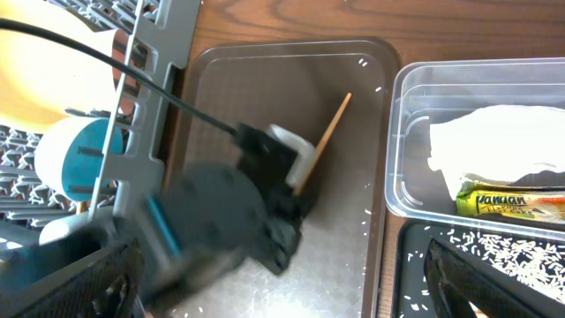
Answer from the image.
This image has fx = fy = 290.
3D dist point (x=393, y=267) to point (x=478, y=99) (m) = 0.201
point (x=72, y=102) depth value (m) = 0.426
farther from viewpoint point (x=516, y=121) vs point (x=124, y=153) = point (x=124, y=153)
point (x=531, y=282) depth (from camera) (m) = 0.270
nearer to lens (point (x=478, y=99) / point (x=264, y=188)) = point (x=264, y=188)
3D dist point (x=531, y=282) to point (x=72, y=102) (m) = 0.607
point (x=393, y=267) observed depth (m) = 0.311
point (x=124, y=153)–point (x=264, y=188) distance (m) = 0.248
